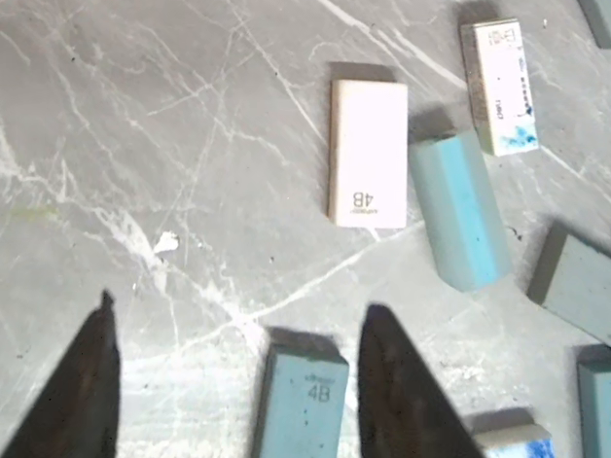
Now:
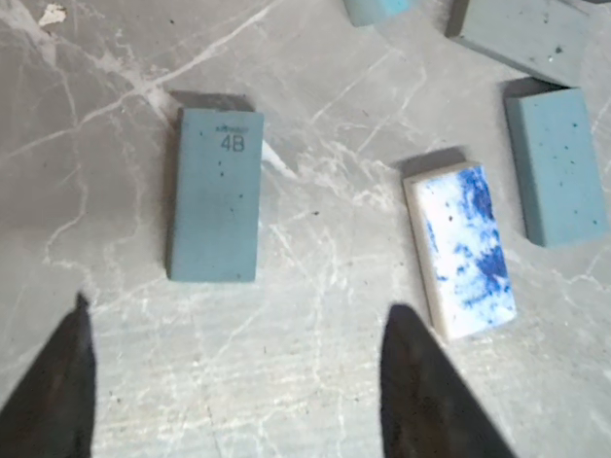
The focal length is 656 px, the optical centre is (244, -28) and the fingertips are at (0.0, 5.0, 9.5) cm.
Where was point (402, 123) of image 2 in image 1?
[476, 378]
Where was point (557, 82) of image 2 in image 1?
out of view
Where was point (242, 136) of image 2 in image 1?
[328, 387]
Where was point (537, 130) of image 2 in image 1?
[609, 409]
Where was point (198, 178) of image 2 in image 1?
[284, 424]
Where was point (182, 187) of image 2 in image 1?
[269, 428]
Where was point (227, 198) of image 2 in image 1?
[308, 446]
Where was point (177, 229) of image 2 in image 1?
out of view
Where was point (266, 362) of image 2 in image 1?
out of view
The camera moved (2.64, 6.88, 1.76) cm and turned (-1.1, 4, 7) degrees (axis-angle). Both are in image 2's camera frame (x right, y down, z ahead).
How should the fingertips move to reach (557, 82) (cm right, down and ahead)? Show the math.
In image 1: out of view, so can't triangulate
Depth ≈ 21.5 cm
Right of the camera ≈ 10.3 cm
Down from the camera ≈ 3.4 cm
From the fingertips = (right, down, depth) - fingertips = (10.3, 3.4, 21.5) - (0.0, 5.0, 9.5) = (10.3, -1.6, 12.0) cm
Between the fingers? no
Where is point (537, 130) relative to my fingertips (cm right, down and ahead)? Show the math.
In image 1: (609, 409)
Lens distortion: small, but non-square pixels can throw off triangulation
Depth ≈ 21.0 cm
Right of the camera ≈ 9.4 cm
Down from the camera ≈ 4.8 cm
From the fingertips = (right, down, depth) - fingertips = (9.4, 4.8, 21.0) - (0.0, 5.0, 9.5) = (9.4, -0.2, 11.5) cm
Between the fingers? no
